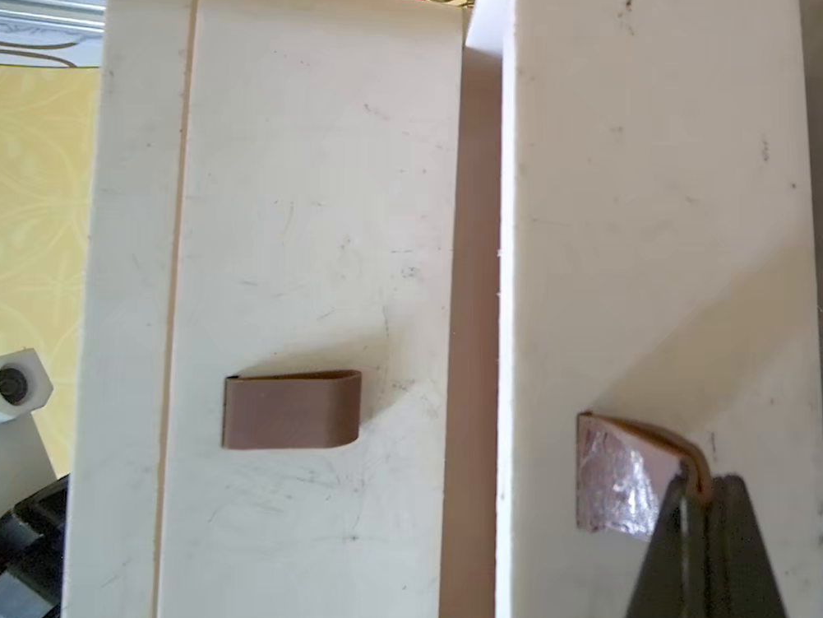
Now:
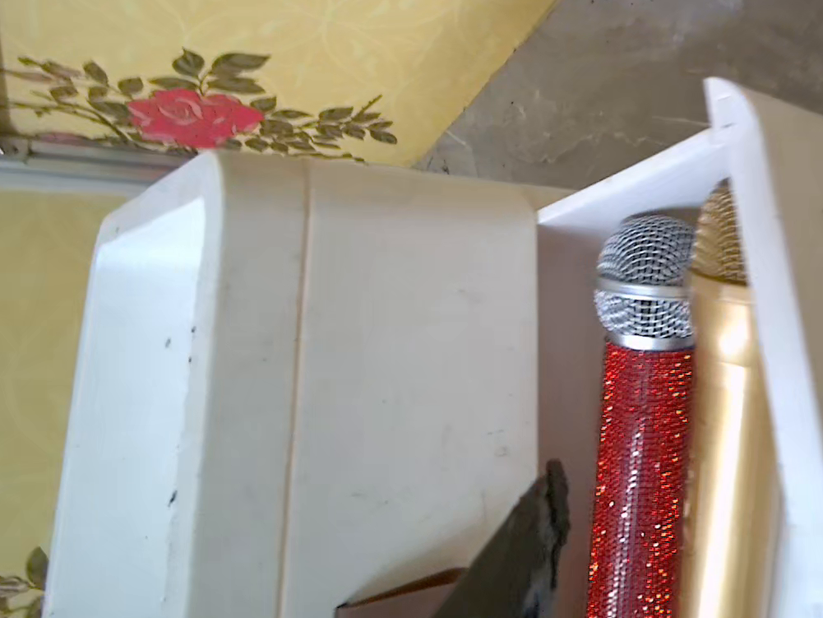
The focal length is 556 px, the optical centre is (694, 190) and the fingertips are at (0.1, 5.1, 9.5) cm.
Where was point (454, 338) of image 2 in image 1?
[355, 153]
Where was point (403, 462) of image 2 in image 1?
[298, 262]
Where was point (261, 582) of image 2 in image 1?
[151, 339]
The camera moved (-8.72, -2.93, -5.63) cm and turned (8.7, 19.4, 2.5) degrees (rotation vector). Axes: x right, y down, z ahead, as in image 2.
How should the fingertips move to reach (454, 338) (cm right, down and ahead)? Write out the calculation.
In image 1: (355, 153)
Lens distortion: small
Without the rotation = (355, 153) rotated by (-8.7, -19.4, -2.5) degrees = (11, 266)
Parallax in x = 11 - 454 = -443 px
Pixels from centre = 11 - 694 = -683 px
Depth = (focal length · move right - pixels from centre · move ahead) / parallax = (556 · (-8.72) - (-683) · (-5.63)) / (-443) = (-4848.32 - 3845.29) / (-443) = -8693.61 / (-443) = 19.6 cm
Right of the camera ≈ -8.5 cm
Down from the camera ≈ 4.9 cm
From the fingertips = (right, down, depth) - fingertips = (-8.5, 4.9, 19.6) - (0.1, 5.1, 9.5) = (-8.6, -0.2, 10.1) cm
Would closing now pinch that exact spot? no
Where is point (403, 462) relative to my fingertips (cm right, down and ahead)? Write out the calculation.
In image 1: (298, 262)
Lens distortion: small
Without the rotation = (298, 262) rotated by (-8.7, -19.4, -2.5) degrees = (-120, 433)
Parallax in x = -120 - 403 = -523 px
Pixels from centre = -120 - 694 = -814 px
Depth = (focal length · move right - pixels from centre · move ahead) / parallax = (556 · (-8.72) - (-814) · (-5.63)) / (-523) = (-4848.32 - 4582.82) / (-523) = -9431.14 / (-523) = 18.0 cm
Right of the camera ≈ -9.5 cm
Down from the camera ≈ 8.2 cm
From the fingertips = (right, down, depth) - fingertips = (-9.5, 8.2, 18.0) - (0.1, 5.1, 9.5) = (-9.6, 3.1, 8.5) cm
Would closing now pinch that exact spot? no
